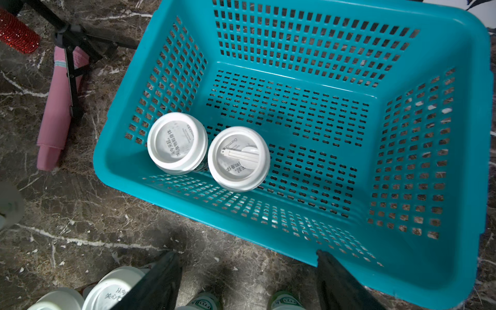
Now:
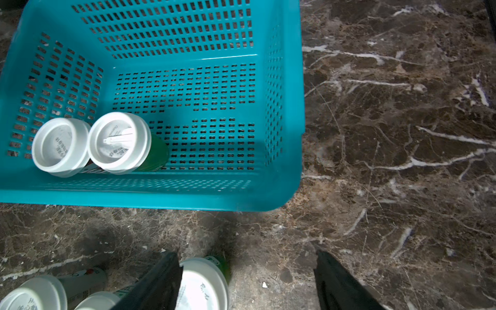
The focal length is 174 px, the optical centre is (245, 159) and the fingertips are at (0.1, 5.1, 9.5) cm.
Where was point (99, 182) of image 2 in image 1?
[194, 186]
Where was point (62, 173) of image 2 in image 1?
[171, 171]
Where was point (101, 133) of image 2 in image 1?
[221, 143]
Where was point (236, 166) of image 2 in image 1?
[329, 208]
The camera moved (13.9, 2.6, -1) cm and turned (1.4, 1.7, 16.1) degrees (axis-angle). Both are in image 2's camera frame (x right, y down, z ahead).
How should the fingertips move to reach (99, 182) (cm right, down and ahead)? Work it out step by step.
Same point in image 1: (194, 186)
Lens distortion: small
Without the rotation = (194, 186) rotated by (-1.4, -1.7, -16.1) degrees = (198, 205)
Disparity in x = 198 - 99 = 99 px
Pixels from centre = 198 - 245 = -47 px
Depth = (focal length * move right - pixels from centre * move ahead) / disparity = (174 * 13.9 - (-47) * (-1)) / 99 = (2418.6 - 47) / 99 = 2371.6 / 99 = 24.0 cm
Right of the camera ~ -20.3 cm
Down from the camera ~ 2.9 cm
Offset = (right, down, depth) - fingertips = (-20.3, 2.9, 24.0) - (0.1, 5.1, 9.5) = (-20.4, -2.2, 14.5) cm
Between the fingers? no
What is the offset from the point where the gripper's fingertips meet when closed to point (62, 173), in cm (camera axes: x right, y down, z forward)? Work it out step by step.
Same point in image 1: (171, 171)
Lens distortion: small
Without the rotation = (171, 171) rotated by (-1.4, -1.7, -16.1) degrees = (172, 197)
Disparity in x = 172 - 62 = 110 px
Pixels from centre = 172 - 245 = -73 px
Depth = (focal length * move right - pixels from centre * move ahead) / disparity = (174 * 13.9 - (-73) * (-1)) / 110 = (2418.6 - 73) / 110 = 2345.6 / 110 = 21.3 cm
Right of the camera ~ -22.5 cm
Down from the camera ~ 1.6 cm
Offset = (right, down, depth) - fingertips = (-22.5, 1.6, 21.3) - (0.1, 5.1, 9.5) = (-22.6, -3.5, 11.8) cm
Between the fingers? no
